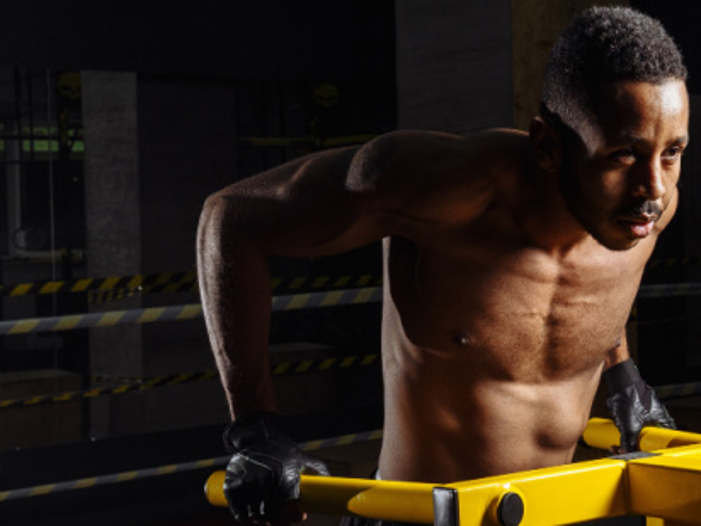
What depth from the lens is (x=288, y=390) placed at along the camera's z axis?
7.86 m

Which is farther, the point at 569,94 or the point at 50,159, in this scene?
the point at 50,159

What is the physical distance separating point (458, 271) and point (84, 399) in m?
6.08

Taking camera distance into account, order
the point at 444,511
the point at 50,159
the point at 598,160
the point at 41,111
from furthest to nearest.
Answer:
the point at 41,111
the point at 50,159
the point at 598,160
the point at 444,511

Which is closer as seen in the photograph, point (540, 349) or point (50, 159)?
point (540, 349)

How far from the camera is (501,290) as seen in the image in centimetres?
214

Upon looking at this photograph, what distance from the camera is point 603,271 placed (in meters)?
2.24

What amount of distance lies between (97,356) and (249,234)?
6.32 m

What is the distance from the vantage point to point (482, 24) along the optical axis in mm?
5234

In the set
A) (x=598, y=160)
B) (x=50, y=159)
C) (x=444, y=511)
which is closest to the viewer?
(x=444, y=511)

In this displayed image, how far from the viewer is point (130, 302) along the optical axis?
7.94 metres

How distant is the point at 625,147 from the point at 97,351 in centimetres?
672

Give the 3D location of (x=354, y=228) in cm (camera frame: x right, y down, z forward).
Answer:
(1, -5, 204)

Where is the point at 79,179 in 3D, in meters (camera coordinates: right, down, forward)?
(-2.15, -0.66, 10.39)

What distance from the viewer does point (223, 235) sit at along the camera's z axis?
80.6 inches

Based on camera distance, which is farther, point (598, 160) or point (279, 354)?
point (279, 354)

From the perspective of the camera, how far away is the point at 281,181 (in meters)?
2.08

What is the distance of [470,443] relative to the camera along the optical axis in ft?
7.28

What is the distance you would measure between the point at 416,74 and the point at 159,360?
10.1 feet

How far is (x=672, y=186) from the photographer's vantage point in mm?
1933

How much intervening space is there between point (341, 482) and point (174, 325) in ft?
20.9

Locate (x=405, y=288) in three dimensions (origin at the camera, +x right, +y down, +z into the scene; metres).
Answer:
(0.09, 0.04, 2.19)

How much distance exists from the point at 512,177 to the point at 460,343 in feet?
0.96
